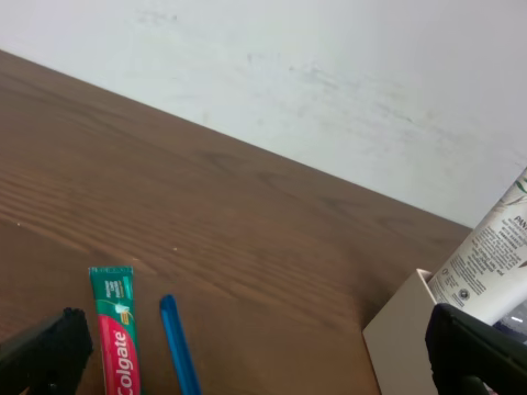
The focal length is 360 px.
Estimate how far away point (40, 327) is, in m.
0.08
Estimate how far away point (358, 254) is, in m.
0.47
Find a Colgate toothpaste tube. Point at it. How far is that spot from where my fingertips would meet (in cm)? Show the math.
Where the fingertips would meet: at (246, 324), depth ≈ 9.5 cm
Colgate toothpaste tube: at (111, 279), depth ≈ 28.3 cm
Forward = object depth − fingertip depth = 28.3 − 9.5 = 18.8 cm
Right of the fingertips ≈ -10.9 cm
Down from the fingertips ≈ 3.0 cm
Total distance = √(forward² + right² + down²) = √(18.8² + (-10.9)² + 3.0²) = 21.9 cm
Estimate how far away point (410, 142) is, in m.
0.61
